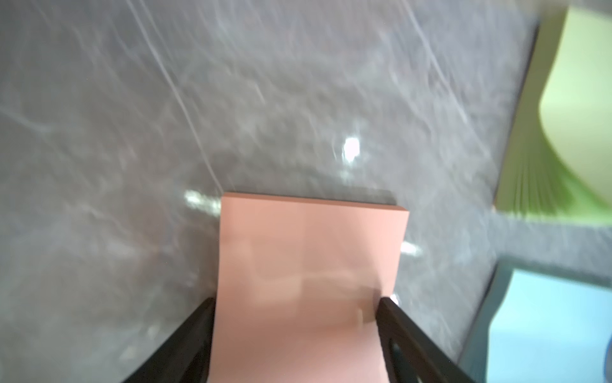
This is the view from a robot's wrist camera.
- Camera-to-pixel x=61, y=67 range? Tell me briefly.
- 7.5 centimeters, roughly.
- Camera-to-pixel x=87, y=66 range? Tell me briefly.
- 7.5 centimeters, roughly.
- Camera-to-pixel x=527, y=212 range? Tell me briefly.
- 8.8 centimeters, roughly.
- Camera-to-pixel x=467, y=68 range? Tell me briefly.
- 8.9 centimeters, roughly.
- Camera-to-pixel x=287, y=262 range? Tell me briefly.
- 8.8 centimeters, roughly.
